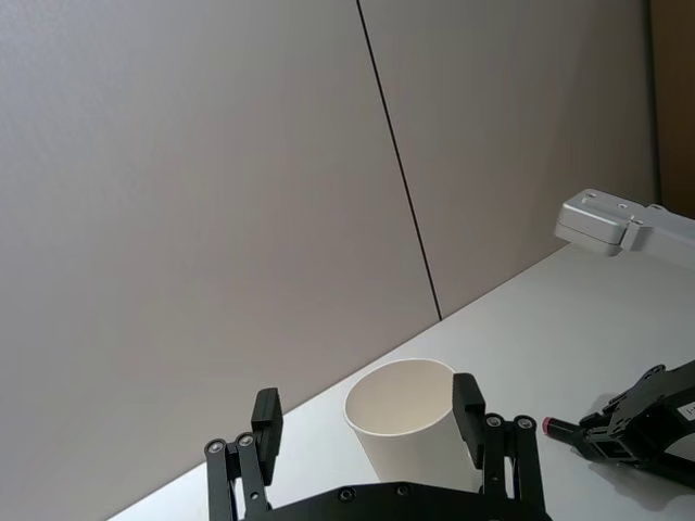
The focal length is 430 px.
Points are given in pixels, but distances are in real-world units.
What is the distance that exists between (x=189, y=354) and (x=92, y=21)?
330mm

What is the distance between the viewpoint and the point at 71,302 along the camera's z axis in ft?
1.30

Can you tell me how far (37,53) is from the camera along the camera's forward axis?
362 millimetres

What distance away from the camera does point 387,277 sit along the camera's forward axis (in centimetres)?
56.8

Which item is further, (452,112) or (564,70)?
(564,70)

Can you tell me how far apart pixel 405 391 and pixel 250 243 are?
234 mm

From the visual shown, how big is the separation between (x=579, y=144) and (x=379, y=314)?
0.46m

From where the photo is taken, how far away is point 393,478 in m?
0.29

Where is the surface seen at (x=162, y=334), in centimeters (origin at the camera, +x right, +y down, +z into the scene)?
(-19.2, 8.3, 43.9)

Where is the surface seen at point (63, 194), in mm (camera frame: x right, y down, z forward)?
(-258, -53, 383)

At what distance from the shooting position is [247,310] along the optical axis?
18.91 inches

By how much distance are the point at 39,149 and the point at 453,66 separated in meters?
0.49

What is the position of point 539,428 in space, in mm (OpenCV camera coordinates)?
(175, 161, 391)

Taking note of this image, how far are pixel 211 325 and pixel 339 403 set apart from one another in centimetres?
17.7

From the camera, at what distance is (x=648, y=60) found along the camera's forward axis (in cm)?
77.7

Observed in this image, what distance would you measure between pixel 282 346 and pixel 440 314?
24.0 cm

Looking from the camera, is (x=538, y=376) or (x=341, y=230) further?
(x=341, y=230)

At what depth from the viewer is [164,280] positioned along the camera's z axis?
434 millimetres

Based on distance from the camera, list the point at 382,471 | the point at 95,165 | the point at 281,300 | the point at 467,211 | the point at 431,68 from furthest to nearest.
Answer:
the point at 467,211 > the point at 431,68 > the point at 281,300 > the point at 95,165 > the point at 382,471

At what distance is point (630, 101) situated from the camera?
30.21 inches

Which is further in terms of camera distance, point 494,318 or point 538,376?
point 494,318

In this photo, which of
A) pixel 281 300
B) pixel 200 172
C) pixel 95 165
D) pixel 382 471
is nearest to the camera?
pixel 382 471

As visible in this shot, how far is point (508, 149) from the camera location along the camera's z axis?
643 mm
